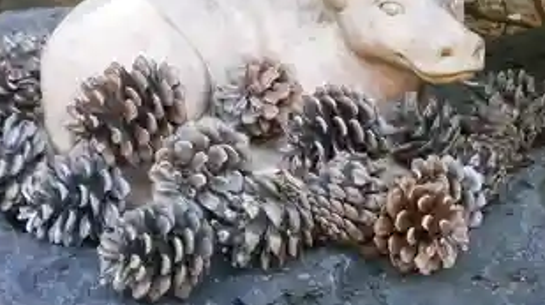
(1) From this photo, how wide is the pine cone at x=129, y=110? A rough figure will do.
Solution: approx. 6cm
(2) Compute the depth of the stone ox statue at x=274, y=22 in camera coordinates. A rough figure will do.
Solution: approx. 107cm
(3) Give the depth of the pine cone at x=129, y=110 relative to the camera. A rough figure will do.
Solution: approx. 100cm
